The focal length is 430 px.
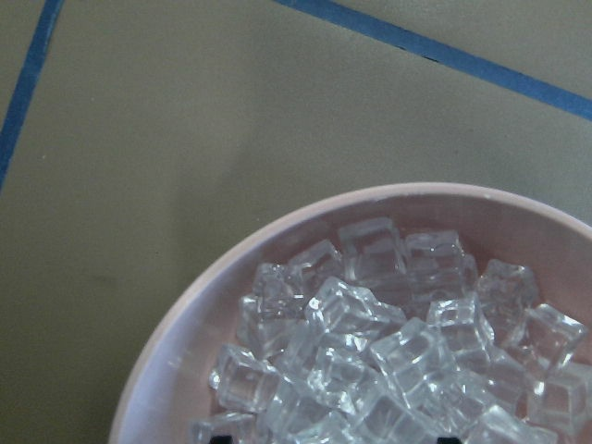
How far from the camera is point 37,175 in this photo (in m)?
0.223

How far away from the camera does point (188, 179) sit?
8.85 inches

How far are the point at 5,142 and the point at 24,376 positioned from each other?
12.4 cm

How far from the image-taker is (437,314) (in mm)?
178

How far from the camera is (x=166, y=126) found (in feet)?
0.732

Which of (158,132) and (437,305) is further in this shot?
(158,132)

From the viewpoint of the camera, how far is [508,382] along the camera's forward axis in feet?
0.585

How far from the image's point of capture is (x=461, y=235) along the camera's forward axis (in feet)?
0.596

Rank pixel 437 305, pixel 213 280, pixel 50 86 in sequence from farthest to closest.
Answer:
pixel 50 86
pixel 437 305
pixel 213 280

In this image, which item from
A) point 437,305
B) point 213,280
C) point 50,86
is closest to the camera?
point 213,280

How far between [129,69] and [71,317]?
13.4 cm

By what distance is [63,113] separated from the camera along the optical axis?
22.1 centimetres

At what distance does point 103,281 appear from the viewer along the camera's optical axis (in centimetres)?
22.6

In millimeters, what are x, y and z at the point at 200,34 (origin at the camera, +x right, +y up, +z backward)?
(-50, 96, -221)

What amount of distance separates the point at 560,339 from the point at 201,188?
0.590 ft

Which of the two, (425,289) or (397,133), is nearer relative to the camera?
(425,289)

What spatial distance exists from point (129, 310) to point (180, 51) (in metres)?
0.139

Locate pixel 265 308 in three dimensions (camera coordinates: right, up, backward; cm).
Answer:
(-1.4, -3.8, -18.3)

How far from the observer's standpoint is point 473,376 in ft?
0.577

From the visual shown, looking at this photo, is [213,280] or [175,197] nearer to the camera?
[213,280]

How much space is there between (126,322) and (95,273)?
3.1 cm

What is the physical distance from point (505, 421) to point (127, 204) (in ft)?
0.663

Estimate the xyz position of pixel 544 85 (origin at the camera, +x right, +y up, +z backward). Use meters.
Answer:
(0.131, 0.072, -0.227)
